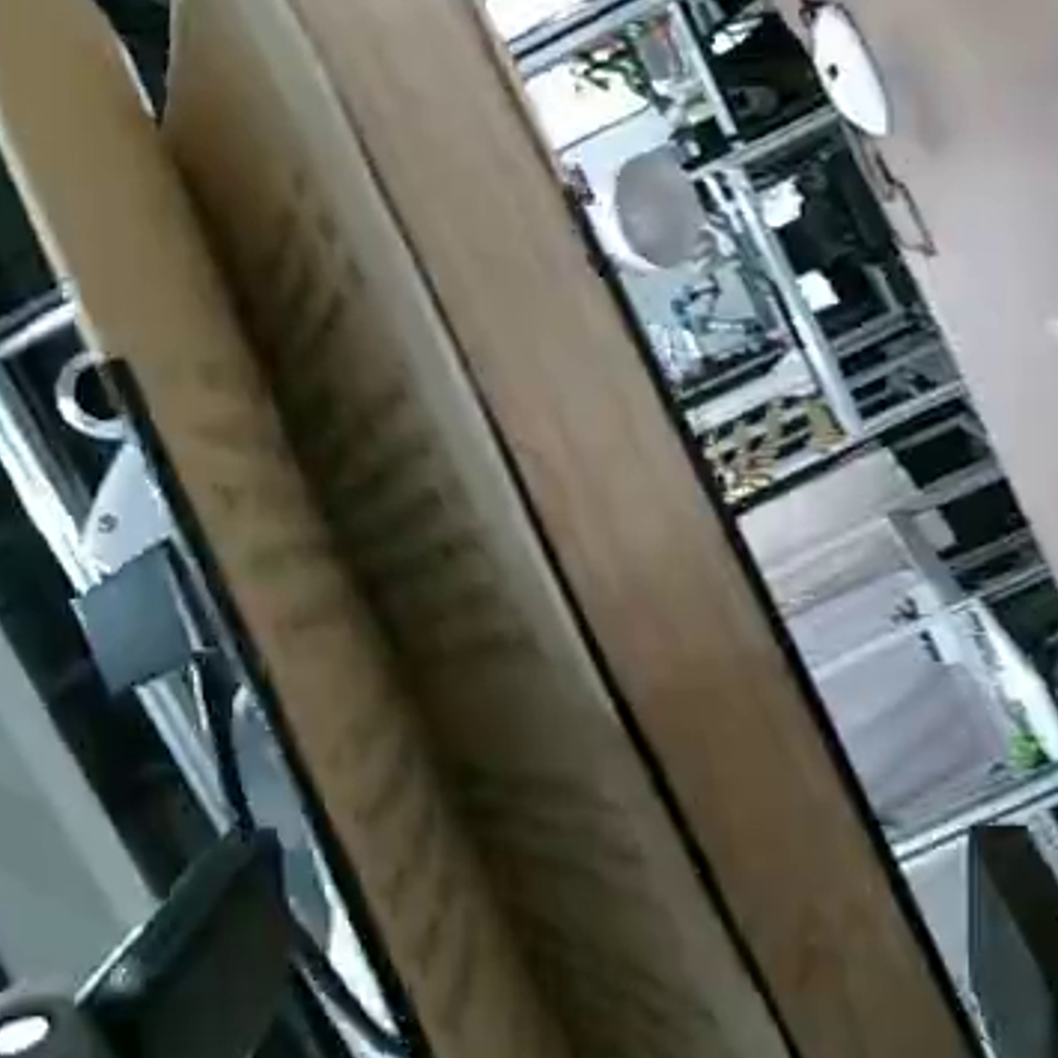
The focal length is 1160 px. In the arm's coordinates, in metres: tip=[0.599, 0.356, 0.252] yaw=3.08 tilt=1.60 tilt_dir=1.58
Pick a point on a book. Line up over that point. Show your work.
Book: at (624, 889)
Where the gripper would land: right of the picture
Error right in the picture ≈ -0.011 m
Error up in the picture ≈ 0.033 m
Picture right, in the arm's axes = (cos(yaw), sin(yaw)) = (cos(3.08), sin(3.08)) = (-0.998, 0.062)
Picture up, in the arm's axes = (-sin(yaw), cos(yaw)) = (-0.062, -0.998)
Move = error right × picture right + error up × picture up = -0.011 × (-0.998, 0.062) + 0.033 × (-0.062, -0.998) = (0.009, -0.034) m
Target = tip + move = (0.599, 0.356) + (0.009, -0.034) = (0.608, 0.322) m
Distance to move = √(0.009² + (-0.034)²) = 0.035 m
Lined up before the move (within 0.02 m)? 0.035 ≥ 0.02, so no
